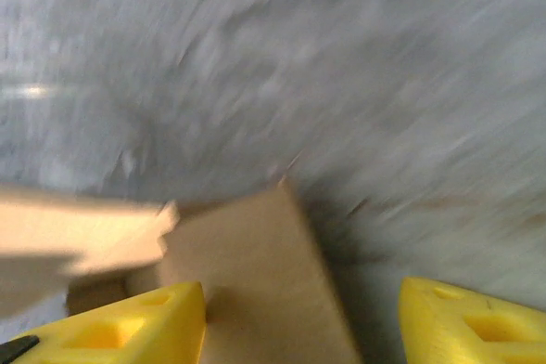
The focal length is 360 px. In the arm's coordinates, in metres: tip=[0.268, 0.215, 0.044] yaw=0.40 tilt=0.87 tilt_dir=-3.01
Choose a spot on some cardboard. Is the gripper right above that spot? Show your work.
Cardboard: at (276, 322)
Spot straight below the gripper: (311, 292)
Gap right in the image ≈ -0.006 m
Gap up in the image ≈ -0.008 m
Image right, in the arm's axes = (cos(yaw), sin(yaw)) = (cos(0.40), sin(0.40)) = (0.921, 0.389)
Image up, in the arm's axes = (-sin(yaw), cos(yaw)) = (-0.389, 0.921)
Move = gap right × image right + gap up × image up = -0.006 × (0.921, 0.389) + (-0.008) × (-0.389, 0.921) = (-0.002, -0.010) m
Goal = tip + move = (0.268, 0.215) + (-0.002, -0.010) = (0.266, 0.205) m
Length of the move = √((-0.002)² + (-0.010)²) = 0.010 m
Lined up (within 0.02 m)? 0.010 < 0.02, so yes
